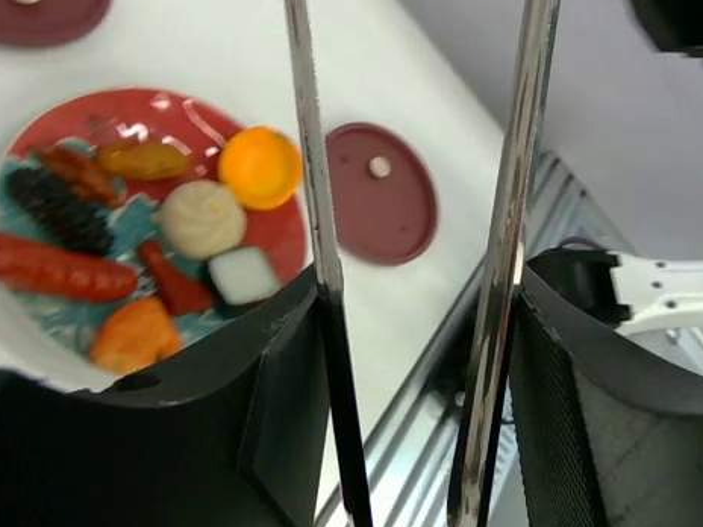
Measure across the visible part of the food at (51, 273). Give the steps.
Real size ≈ 2.6 cm
Opposite edges: (46, 293), (58, 249)
Size in pixels = √((58 - 46)² + (293 - 249)²) = 46 px
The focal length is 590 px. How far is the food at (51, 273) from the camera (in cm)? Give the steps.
Depth = focal length × real size / size in pixels = 590 × 2.6 / 46 = 33.3 cm
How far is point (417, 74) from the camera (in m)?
0.70
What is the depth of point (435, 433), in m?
0.51
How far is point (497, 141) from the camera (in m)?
0.74
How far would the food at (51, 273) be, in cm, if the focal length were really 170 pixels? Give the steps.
Depth = focal length × real size / size in pixels = 170 × 2.6 / 46 = 9.6 cm
